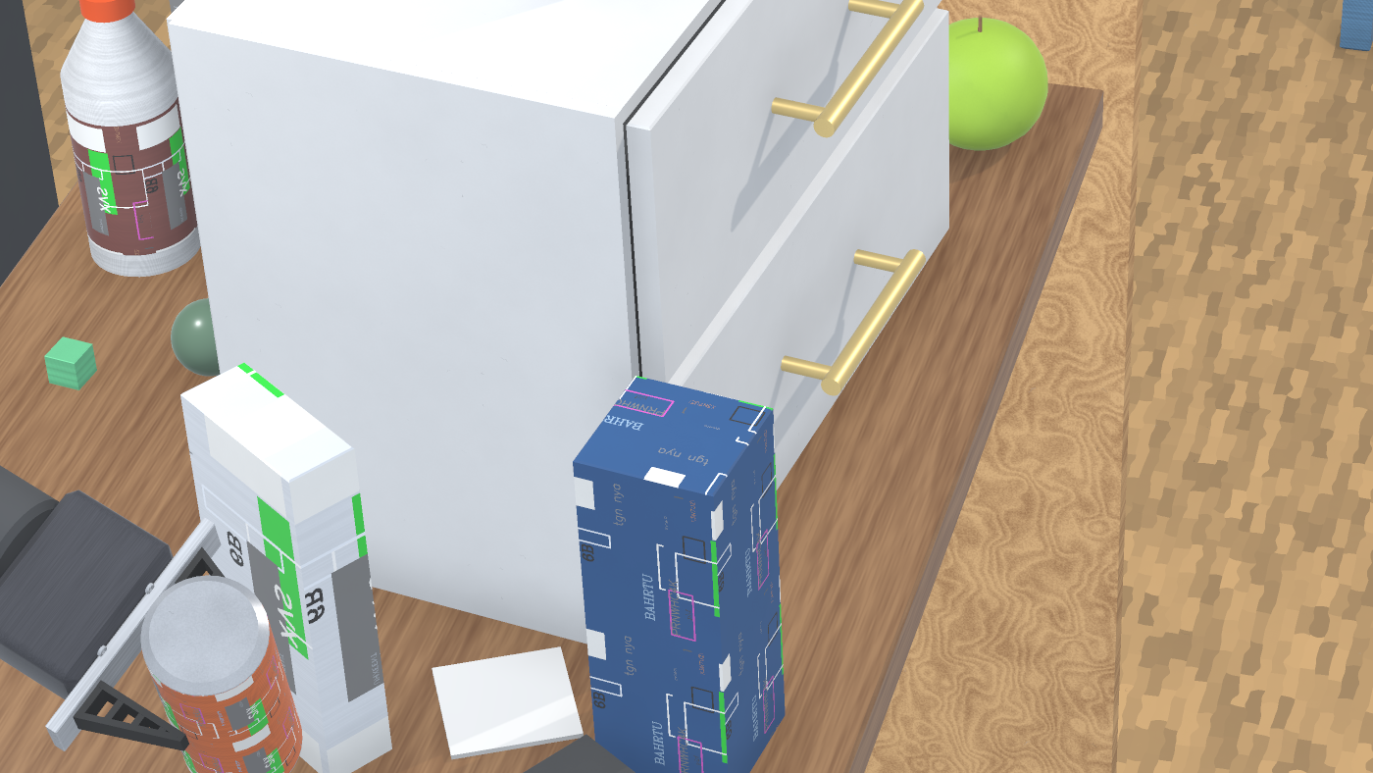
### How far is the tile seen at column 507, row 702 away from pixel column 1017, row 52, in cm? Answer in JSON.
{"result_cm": 55}

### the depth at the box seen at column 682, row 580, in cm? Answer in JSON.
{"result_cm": 172}

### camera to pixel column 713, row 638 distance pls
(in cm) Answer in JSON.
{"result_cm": 173}

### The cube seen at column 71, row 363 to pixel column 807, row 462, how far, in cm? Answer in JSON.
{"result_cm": 41}

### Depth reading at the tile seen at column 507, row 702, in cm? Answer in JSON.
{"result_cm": 186}

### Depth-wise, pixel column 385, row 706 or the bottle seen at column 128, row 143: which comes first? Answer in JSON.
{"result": "pixel column 385, row 706"}

